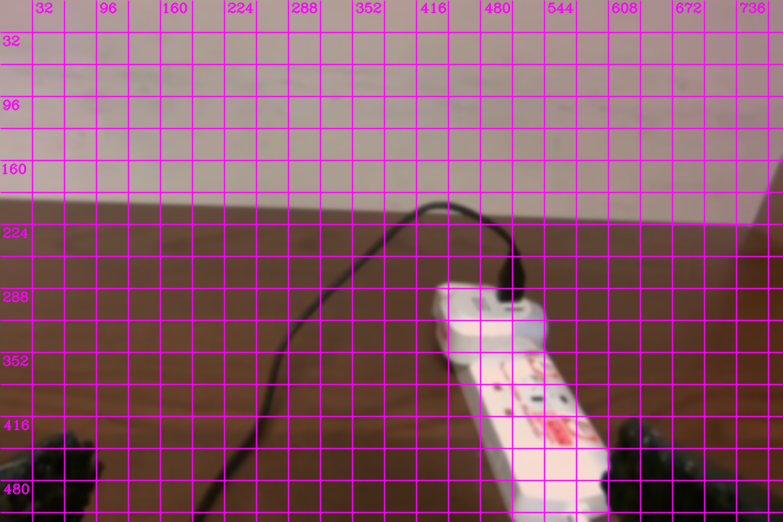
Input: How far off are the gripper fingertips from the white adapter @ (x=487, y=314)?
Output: ~26.6 centimetres
